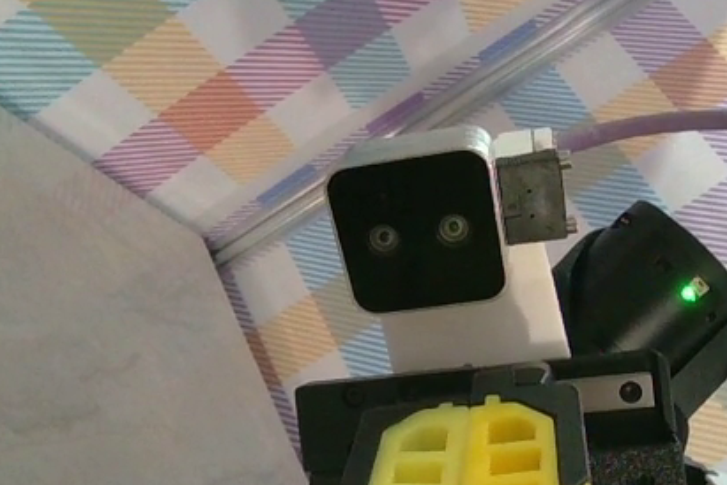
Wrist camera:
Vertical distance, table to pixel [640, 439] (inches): 11
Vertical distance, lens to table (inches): 11
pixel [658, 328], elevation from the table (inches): 13
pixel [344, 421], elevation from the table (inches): 9
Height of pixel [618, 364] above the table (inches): 12
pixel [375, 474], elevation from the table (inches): 9
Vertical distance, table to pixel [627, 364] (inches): 12
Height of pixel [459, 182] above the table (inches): 11
